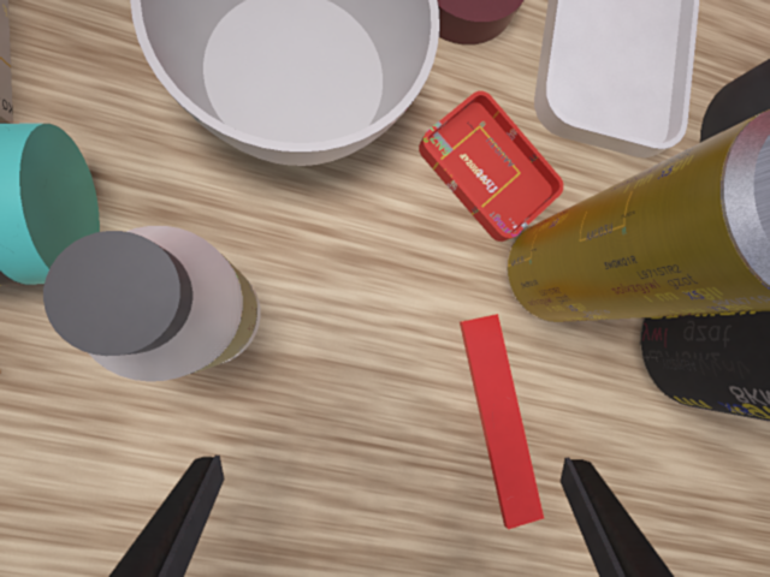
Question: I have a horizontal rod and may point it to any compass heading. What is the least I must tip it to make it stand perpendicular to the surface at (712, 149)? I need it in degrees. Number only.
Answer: 1

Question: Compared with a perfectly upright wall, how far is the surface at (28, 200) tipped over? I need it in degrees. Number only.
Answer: 0

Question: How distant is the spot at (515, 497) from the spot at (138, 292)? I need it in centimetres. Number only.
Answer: 19.5

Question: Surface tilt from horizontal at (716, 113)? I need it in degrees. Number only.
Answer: 89

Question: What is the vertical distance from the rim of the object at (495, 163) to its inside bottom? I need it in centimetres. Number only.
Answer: 0.8

